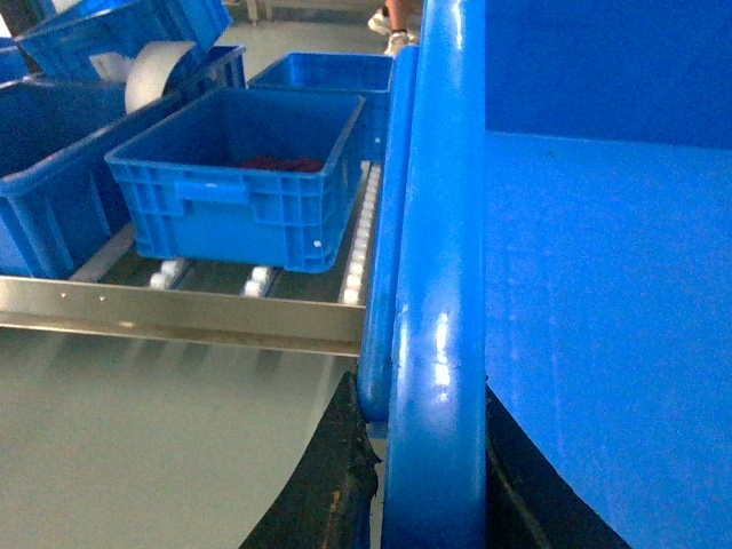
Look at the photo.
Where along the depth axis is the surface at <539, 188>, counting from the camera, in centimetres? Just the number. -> 29.1
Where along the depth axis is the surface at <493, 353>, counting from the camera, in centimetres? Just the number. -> 25.1
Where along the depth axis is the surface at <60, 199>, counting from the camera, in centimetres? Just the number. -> 64.6
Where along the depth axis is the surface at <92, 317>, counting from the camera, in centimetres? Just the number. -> 68.2
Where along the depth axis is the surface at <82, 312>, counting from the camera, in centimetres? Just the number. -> 67.7
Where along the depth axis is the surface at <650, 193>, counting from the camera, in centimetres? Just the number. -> 28.9
